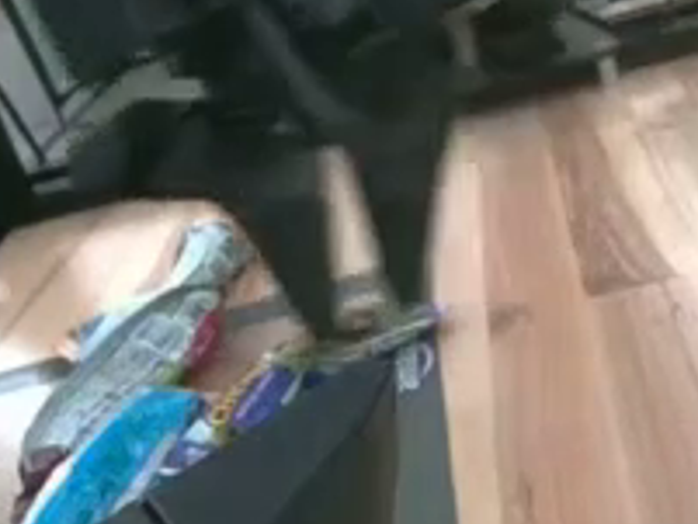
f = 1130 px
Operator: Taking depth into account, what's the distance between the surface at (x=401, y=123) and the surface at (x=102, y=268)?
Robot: Just about 0.374 m.
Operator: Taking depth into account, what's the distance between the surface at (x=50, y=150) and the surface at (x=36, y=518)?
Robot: Just about 0.483 m.
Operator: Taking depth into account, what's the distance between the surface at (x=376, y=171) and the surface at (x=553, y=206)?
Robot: Just about 0.240 m.
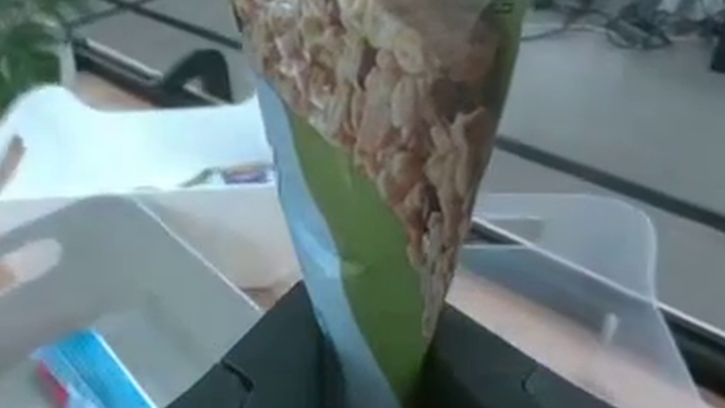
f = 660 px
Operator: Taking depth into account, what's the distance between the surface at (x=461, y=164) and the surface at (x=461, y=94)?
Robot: Just about 0.008 m.
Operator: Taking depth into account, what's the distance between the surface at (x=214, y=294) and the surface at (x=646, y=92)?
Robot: Just about 2.503 m.
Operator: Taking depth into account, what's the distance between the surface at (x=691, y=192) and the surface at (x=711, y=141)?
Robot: Just about 0.323 m.
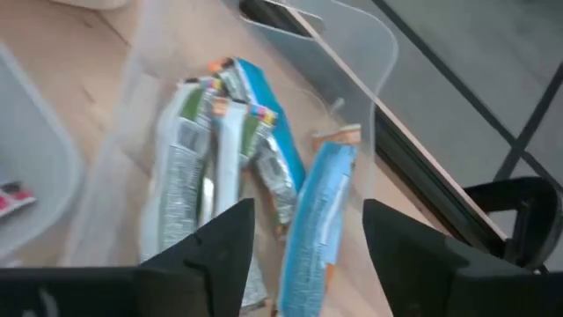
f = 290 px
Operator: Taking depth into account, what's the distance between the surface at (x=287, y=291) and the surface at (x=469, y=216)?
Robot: Just about 0.166 m.
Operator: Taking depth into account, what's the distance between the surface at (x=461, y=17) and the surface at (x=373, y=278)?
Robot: Just about 2.100 m.
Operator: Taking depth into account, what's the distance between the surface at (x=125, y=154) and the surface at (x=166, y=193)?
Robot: Just about 0.049 m.
